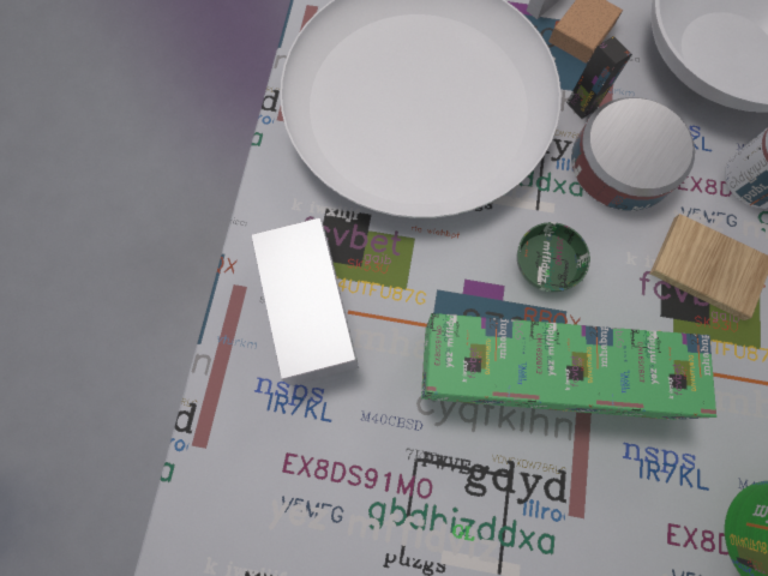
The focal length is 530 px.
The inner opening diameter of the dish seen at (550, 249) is 2.0 inches.
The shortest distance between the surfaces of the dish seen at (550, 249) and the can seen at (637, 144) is 1.5 inches.
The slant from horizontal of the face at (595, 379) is 0 deg.
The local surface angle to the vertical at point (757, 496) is 6 deg.
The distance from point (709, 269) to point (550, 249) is 4.6 inches.
